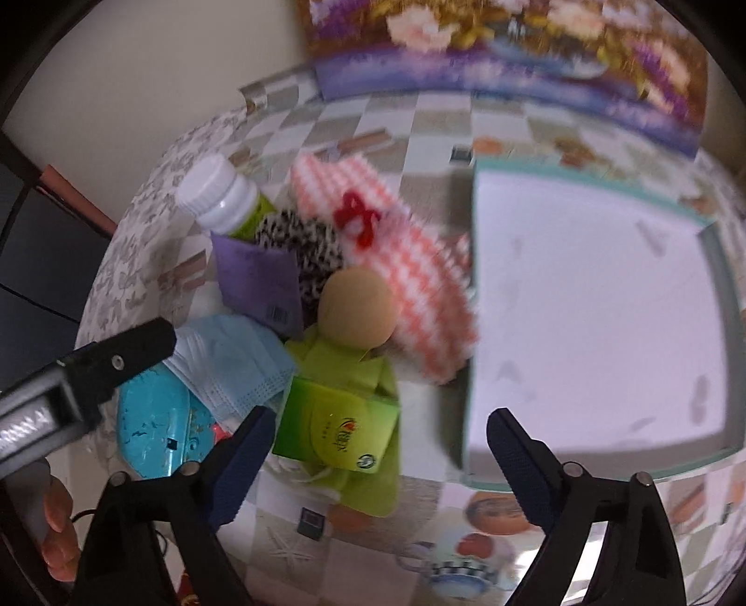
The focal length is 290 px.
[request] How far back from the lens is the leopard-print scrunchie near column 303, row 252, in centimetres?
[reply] 18.1
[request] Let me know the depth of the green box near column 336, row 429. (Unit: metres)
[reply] 0.144
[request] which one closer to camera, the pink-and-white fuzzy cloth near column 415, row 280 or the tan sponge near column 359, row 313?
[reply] tan sponge
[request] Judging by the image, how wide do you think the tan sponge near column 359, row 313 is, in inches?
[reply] 1.8
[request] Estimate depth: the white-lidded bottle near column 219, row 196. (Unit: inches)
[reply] 6.4
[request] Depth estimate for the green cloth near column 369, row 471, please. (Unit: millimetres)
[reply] 154
